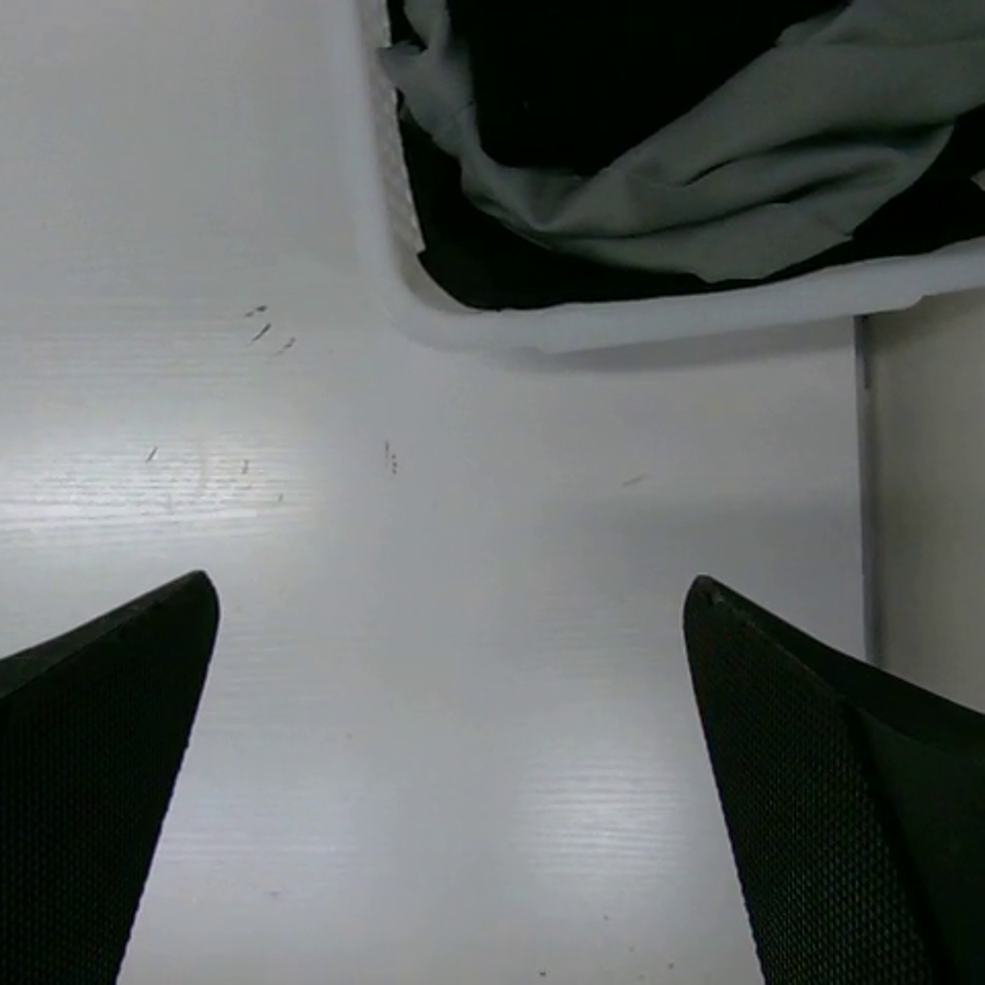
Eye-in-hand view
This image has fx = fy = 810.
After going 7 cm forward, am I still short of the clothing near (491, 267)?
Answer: Yes
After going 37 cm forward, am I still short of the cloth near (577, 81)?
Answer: No
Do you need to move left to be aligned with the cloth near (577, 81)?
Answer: No
